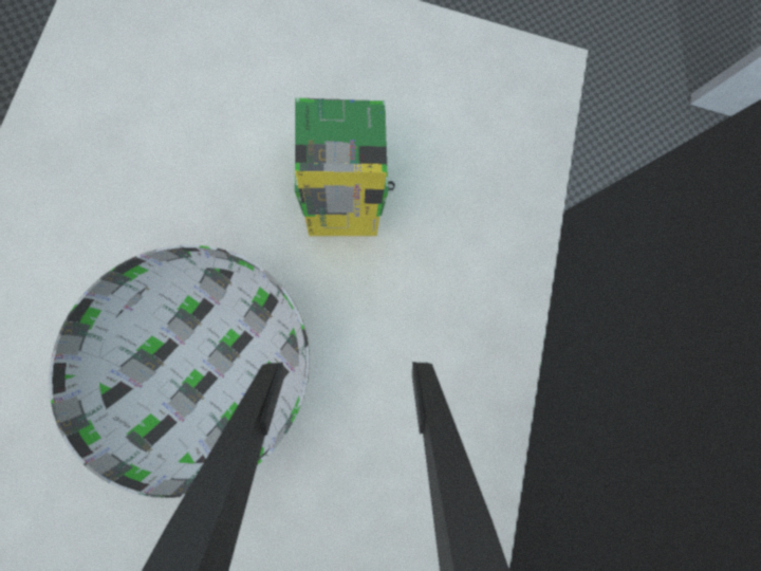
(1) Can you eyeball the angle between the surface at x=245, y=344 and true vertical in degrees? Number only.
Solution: 90
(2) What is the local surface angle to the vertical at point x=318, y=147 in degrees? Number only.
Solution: 90
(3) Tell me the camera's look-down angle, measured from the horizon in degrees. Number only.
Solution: 80
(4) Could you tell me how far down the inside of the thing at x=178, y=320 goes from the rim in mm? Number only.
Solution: 62
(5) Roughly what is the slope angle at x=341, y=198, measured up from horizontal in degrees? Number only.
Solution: 76
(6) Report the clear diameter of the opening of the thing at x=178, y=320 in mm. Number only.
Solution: 197
